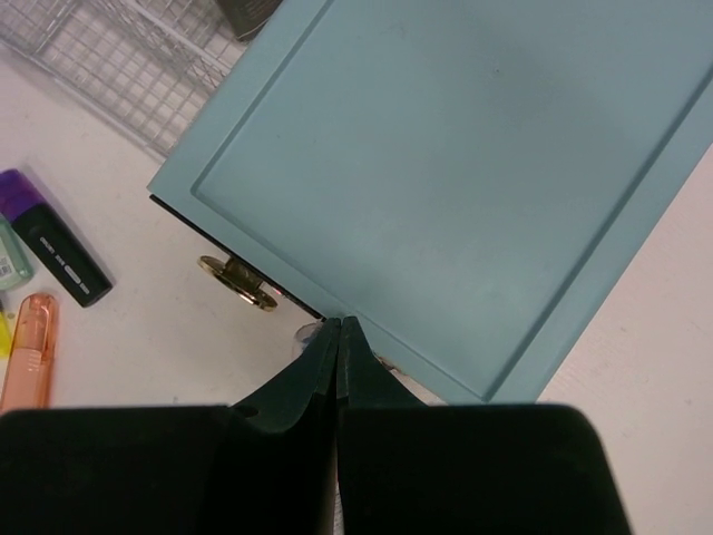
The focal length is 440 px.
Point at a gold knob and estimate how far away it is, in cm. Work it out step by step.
Location: (234, 273)
Opposite edges: (209, 256), (276, 305)
Apparent size = √((276 - 209)² + (305 - 256)²) = 83 px
Real size ≈ 3.8 cm
Distance = focal length × real size / apparent size = 440 × 3.8 / 83 = 20.1 cm
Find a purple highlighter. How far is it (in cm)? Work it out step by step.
Location: (33, 220)
Opposite edges: (32, 250), (64, 224)
Apparent size = √((64 - 32)² + (250 - 224)²) = 41 px
Real size ≈ 2.7 cm
Distance = focal length × real size / apparent size = 440 × 2.7 / 41 = 29.0 cm
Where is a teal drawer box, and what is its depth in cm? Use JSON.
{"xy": [449, 172], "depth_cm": 16.3}
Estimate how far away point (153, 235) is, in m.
0.309
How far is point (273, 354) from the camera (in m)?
0.306
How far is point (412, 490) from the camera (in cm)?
3.0
